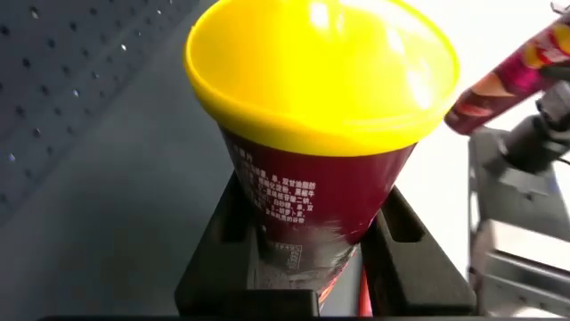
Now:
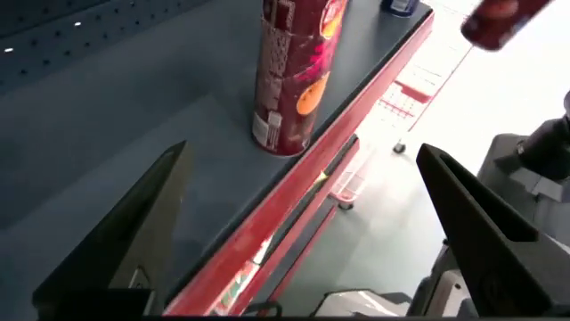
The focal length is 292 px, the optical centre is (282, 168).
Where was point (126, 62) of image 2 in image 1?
[59, 236]
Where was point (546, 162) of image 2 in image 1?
[532, 161]
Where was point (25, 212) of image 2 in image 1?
out of view
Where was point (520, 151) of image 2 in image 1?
[504, 152]
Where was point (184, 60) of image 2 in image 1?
[147, 196]
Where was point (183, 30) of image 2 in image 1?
[121, 141]
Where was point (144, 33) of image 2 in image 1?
[64, 166]
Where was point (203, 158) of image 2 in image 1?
out of view
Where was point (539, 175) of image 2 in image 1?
[526, 173]
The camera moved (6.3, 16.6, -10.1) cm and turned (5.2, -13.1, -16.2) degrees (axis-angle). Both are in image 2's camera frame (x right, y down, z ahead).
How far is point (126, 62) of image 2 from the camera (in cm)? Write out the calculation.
Match in image 1: (59, 236)
Lens distortion: small
With the camera's turn undone = (59, 236) rotated by (-5.2, 13.1, 16.2) degrees = (136, 204)
Shift in y = 204 - 62 = 142 px
Pixels from centre = 204 - 168 = 36 px
Depth = (focal length * move down - pixels from centre * move ahead) / shift = (292 * 16.6 - 36 * (-10.1)) / 142 = (4847.2 - (-363.6)) / 142 = 5210.8 / 142 = 36.7 cm
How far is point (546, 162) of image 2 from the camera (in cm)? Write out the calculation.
Match in image 1: (532, 161)
Lens distortion: small
With the camera's turn undone = (532, 161) rotated by (-5.2, 13.1, 16.2) degrees = (668, 291)
Shift in y = 291 - 162 = 129 px
Pixels from centre = 291 - 168 = 123 px
Depth = (focal length * move down - pixels from centre * move ahead) / shift = (292 * 16.6 - 123 * (-10.1)) / 129 = (4847.2 - (-1242.3)) / 129 = 6089.5 / 129 = 47.2 cm
